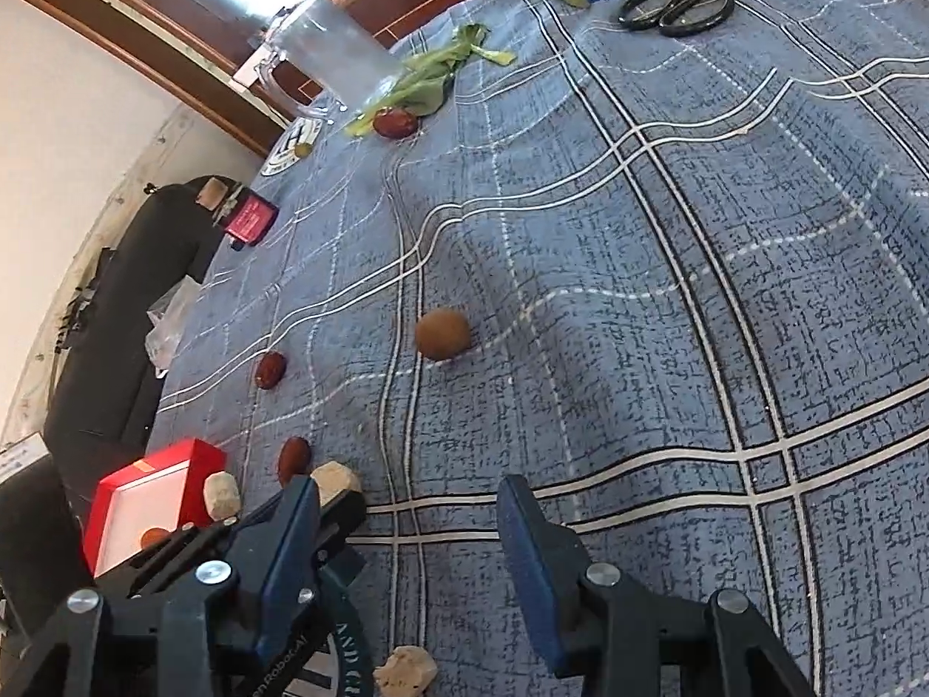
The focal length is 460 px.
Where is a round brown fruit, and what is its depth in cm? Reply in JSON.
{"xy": [441, 334], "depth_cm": 20.4}
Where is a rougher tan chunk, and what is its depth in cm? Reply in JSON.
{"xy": [408, 672], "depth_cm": 14.2}
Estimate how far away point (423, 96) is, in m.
0.341
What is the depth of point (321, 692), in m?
0.171
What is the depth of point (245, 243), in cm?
49.4
